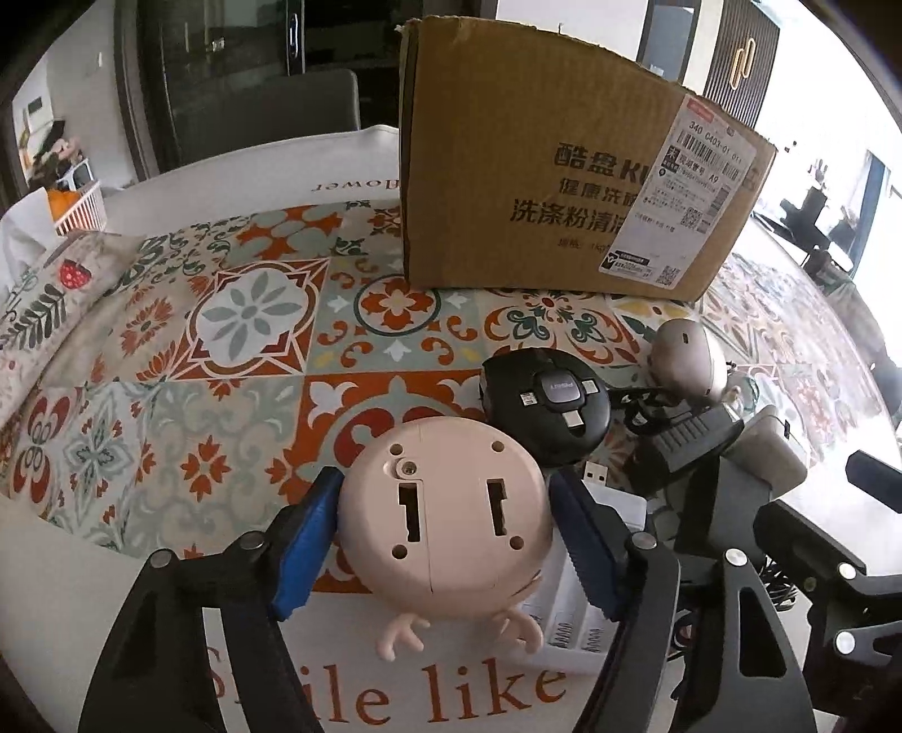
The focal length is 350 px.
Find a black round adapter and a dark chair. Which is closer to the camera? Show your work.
Black round adapter: at (547, 406), depth ~ 13.2 cm
Dark chair: at (293, 107), depth ~ 42.2 cm
Depths: 13.2 < 42.2
Closer: black round adapter
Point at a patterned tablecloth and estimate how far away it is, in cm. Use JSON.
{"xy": [226, 350], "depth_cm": 16.8}
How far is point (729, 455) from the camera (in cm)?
13.4
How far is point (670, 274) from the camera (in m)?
0.19
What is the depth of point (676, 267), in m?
0.19
